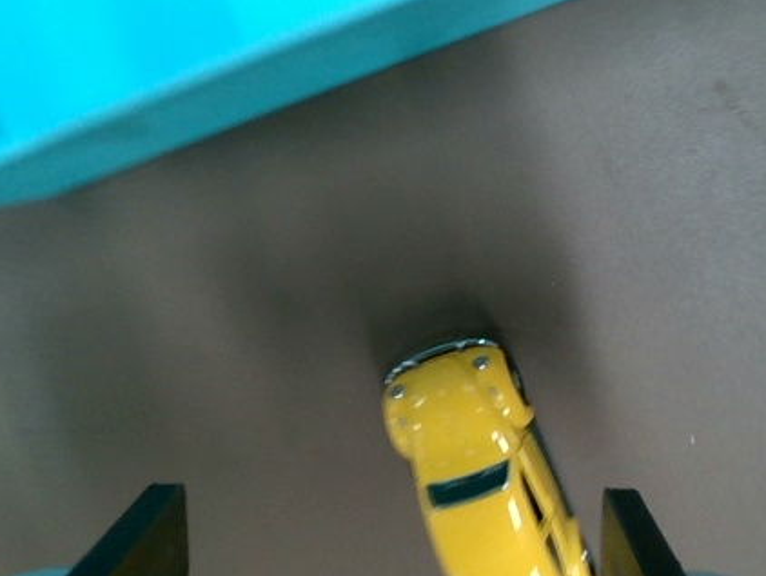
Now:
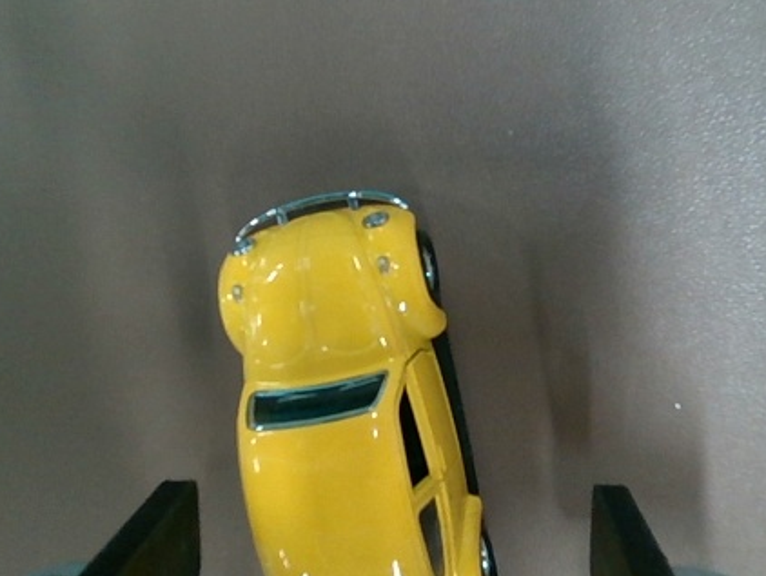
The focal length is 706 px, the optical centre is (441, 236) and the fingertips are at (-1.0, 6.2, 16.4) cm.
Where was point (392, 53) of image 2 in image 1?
[465, 243]
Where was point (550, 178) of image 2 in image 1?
[583, 308]
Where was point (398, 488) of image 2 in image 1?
[529, 530]
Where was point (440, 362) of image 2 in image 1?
[535, 439]
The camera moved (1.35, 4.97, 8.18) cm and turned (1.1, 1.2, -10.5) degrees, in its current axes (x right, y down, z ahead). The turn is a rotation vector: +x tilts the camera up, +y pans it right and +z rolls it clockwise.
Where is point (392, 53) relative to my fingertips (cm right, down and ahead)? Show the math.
Same point in image 1: (465, 243)
Lens distortion: small
Without the rotation = (465, 243) rotated by (-1.1, -1.2, 10.5) degrees = (447, 259)
Parallax in y = 259 - 53 = 206 px
Pixels from centre = 259 - 236 = 23 px
Depth = (focal length × move down - pixels from centre × move ahead) / parallax = (706 × 4.97 - 23 × 8.18) / 206 = (3508.82 - 188.14) / 206 = 3320.68 / 206 = 16.1 cm
Right of the camera = (x - centre x) × depth / focal length = (392 - 441) × 16.1 / 706 = -1.1 cm
Down from the camera = (y - centre y) × depth / focal length = (53 - 236) × 16.1 / 706 = -4.2 cm
Offset = (right, down, depth) - fingertips = (-1.1, -4.2, 16.1) - (-1.0, 6.2, 16.4) = (-0.1, -10.4, -0.3) cm
If I closed now, would that point be between the fingertips? no
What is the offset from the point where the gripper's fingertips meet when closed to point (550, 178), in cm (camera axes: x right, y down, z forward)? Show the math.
Same point in image 1: (583, 308)
Lens distortion: small
Without the rotation = (583, 308) rotated by (-1.1, -1.2, 10.5) degrees = (551, 345)
Parallax in y = 345 - 178 = 167 px
Pixels from centre = 345 - 236 = 109 px
Depth = (focal length × move down - pixels from centre × move ahead) / parallax = (706 × 4.97 - 109 × 8.18) / 167 = (3508.82 - 891.62) / 167 = 2617.2 / 167 = 15.7 cm
Right of the camera = (x - centre x) × depth / focal length = (550 - 441) × 15.7 / 706 = 2.4 cm
Down from the camera = (y - centre y) × depth / focal length = (178 - 236) × 15.7 / 706 = -1.3 cm
Offset = (right, down, depth) - fingertips = (2.4, -1.3, 15.7) - (-1.0, 6.2, 16.4) = (3.4, -7.5, -0.7) cm
If I closed now, would that point be between the fingertips? no
